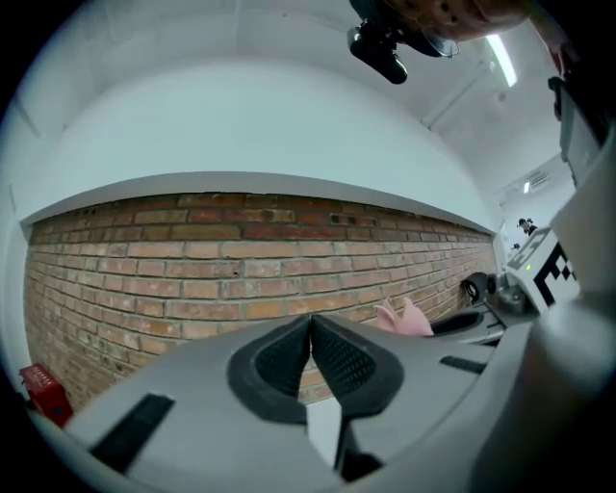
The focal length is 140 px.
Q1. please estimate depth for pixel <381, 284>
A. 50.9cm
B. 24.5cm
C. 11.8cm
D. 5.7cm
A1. A.

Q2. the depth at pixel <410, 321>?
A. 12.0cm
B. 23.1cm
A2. A.

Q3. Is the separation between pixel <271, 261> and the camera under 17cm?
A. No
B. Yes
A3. A.

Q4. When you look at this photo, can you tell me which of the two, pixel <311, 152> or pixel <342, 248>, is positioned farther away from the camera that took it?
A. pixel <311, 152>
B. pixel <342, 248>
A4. B.

